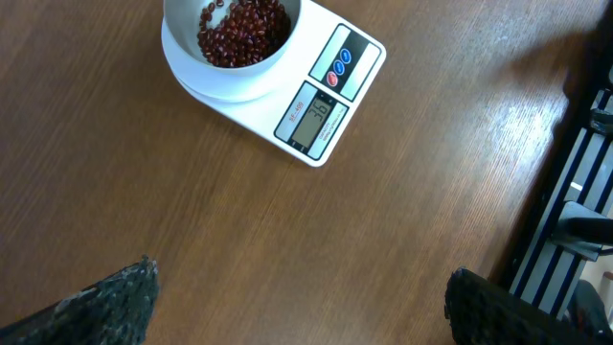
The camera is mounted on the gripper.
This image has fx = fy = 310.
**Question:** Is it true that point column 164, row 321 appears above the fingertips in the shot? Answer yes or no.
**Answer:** No.

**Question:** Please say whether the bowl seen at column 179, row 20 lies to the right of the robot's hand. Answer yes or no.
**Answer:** No.

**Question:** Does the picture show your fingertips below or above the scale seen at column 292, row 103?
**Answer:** Below.

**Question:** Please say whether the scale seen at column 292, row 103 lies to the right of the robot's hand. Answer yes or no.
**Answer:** No.

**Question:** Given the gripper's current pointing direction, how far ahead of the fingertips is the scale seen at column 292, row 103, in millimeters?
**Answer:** 253 millimeters.

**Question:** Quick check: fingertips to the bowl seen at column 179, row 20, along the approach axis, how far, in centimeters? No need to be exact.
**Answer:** 25 centimeters.

